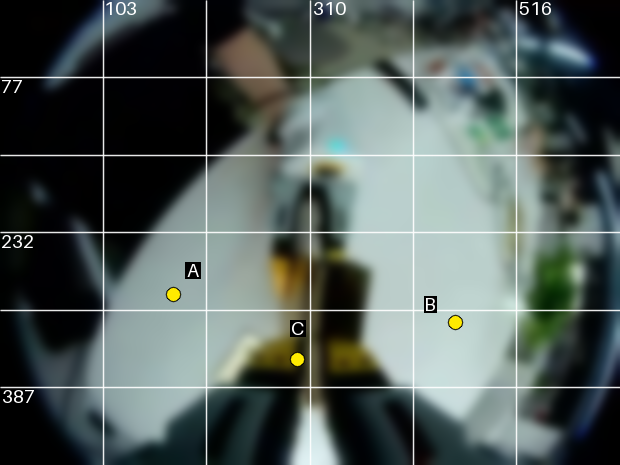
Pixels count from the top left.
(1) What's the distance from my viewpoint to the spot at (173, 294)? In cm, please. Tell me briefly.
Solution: Roughly 22.3 cm.
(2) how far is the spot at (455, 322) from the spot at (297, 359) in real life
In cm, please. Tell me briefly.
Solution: I'd say 47.5 cm.
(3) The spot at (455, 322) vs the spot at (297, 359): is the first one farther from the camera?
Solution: Yes
